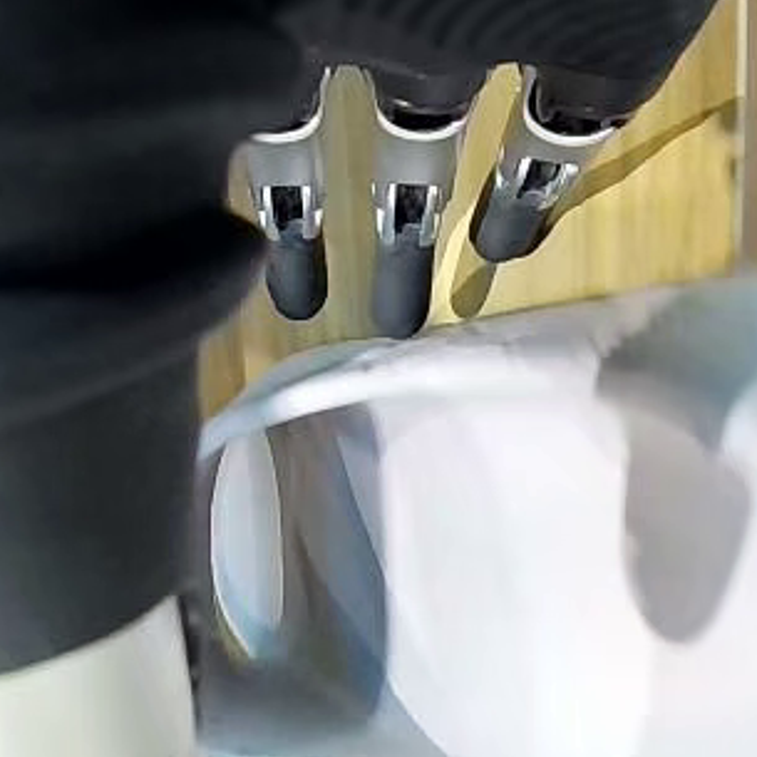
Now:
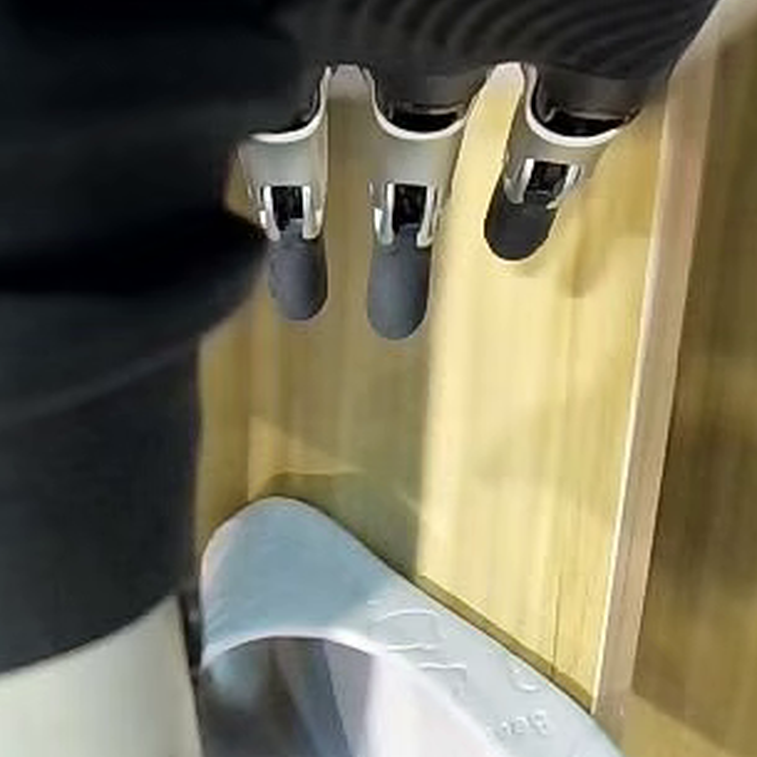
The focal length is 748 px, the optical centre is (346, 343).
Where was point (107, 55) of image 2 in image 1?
on the gripper
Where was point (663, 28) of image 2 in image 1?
on the gripper
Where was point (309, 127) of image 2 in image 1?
on the gripper
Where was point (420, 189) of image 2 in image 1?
on the gripper
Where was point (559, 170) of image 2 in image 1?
on the gripper
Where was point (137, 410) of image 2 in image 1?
on the gripper
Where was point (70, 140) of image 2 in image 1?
on the gripper
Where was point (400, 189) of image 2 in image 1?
on the gripper
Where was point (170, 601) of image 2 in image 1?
on the gripper
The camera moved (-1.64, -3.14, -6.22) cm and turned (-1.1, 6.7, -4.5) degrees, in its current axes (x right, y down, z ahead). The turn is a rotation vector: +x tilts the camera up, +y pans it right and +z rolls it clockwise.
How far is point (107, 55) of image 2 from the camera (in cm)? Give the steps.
Same point in image 1: it moves with the camera, so can't triangulate
Depth by eye ≈ 4.3 cm
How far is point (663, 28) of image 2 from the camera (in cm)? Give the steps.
Same point in image 1: it moves with the camera, so can't triangulate
Depth by eye ≈ 7.6 cm
